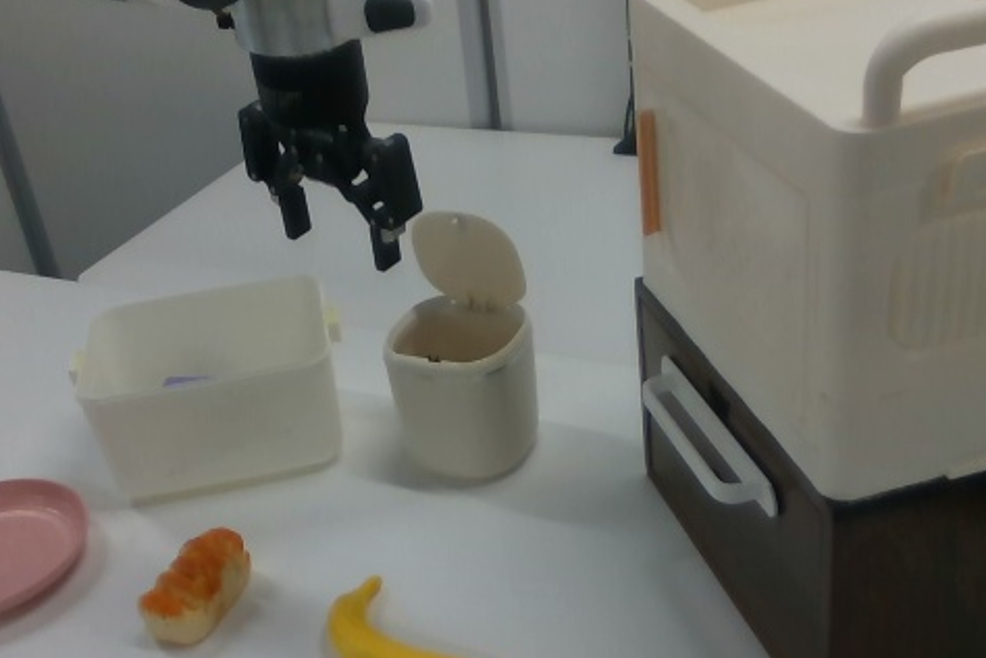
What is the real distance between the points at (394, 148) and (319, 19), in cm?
9.9
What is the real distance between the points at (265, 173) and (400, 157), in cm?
13.7
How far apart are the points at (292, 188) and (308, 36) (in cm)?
16.5
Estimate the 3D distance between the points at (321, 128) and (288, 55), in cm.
5.2
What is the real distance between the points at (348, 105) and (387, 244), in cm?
10.4
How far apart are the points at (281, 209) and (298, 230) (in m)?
0.023
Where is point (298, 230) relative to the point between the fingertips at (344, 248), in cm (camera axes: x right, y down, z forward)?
-3.6, -1.7, 1.8
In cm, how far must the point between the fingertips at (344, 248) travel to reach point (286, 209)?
5.3
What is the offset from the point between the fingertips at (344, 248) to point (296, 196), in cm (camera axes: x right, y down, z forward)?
-3.6, -4.0, 0.5
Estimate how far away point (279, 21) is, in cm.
79.1
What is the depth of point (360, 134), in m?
0.863
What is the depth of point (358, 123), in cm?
85.6
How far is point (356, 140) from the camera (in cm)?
86.2
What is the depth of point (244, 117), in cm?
90.9
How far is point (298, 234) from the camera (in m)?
0.964
